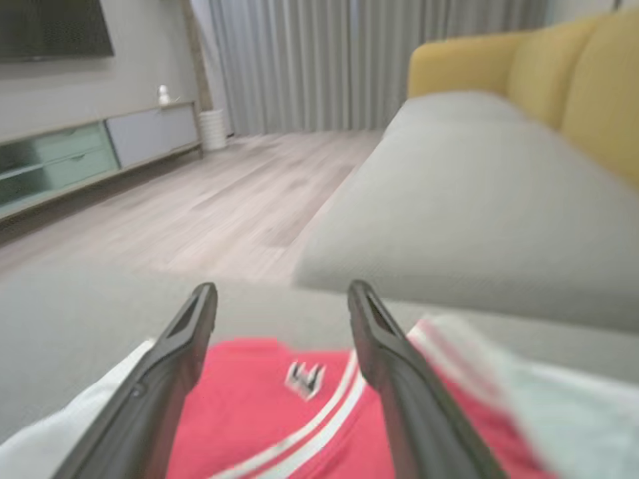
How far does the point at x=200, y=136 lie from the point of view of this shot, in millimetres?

About 2926 millimetres

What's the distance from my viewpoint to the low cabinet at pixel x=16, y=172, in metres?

About 1.538 metres

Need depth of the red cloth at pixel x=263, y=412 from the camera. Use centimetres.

About 20.2 centimetres

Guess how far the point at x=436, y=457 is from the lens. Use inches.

About 2.3 inches

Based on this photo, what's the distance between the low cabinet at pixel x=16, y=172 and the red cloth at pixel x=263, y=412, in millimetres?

About 2095 millimetres

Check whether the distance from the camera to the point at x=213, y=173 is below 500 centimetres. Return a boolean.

True

